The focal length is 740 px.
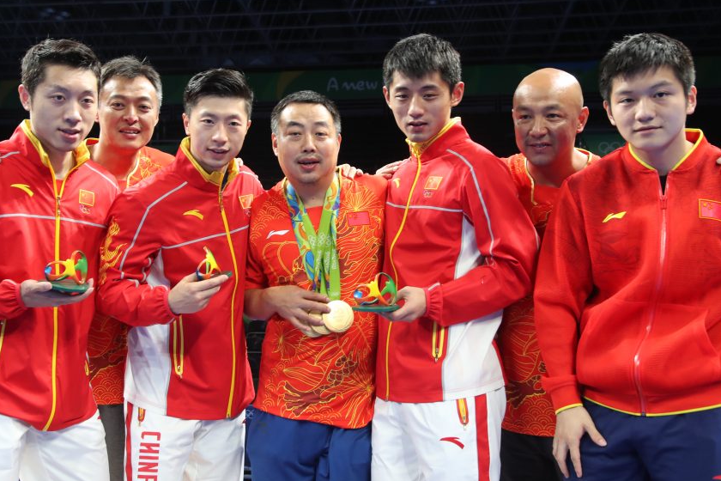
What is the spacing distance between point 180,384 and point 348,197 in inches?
42.5

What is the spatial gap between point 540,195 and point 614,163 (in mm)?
673

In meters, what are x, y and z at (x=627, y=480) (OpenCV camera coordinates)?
(0.92, 0.83, 2.56)

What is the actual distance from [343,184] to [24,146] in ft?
4.46

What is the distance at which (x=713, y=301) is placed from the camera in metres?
2.53

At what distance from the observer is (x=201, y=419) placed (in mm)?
3141

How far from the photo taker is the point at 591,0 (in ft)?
56.7

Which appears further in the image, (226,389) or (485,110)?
(485,110)

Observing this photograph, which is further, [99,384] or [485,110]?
[485,110]

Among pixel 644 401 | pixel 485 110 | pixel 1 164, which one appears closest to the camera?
pixel 644 401

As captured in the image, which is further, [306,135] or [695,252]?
[306,135]

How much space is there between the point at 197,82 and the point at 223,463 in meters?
1.66

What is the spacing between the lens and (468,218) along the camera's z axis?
3.05 meters

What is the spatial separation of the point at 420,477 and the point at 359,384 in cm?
44

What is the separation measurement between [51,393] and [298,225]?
1.20m

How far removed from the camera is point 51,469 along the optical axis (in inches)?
117

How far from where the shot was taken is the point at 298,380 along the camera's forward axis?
3.09 m

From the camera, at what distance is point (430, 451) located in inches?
113

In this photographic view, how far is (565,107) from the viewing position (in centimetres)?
340

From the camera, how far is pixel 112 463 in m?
3.63

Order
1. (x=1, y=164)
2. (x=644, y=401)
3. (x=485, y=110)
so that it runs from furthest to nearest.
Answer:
(x=485, y=110) → (x=1, y=164) → (x=644, y=401)

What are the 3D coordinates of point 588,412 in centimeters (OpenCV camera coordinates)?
(81, 61, 264)

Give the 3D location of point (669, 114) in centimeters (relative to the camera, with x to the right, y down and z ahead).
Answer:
(108, -44, 258)
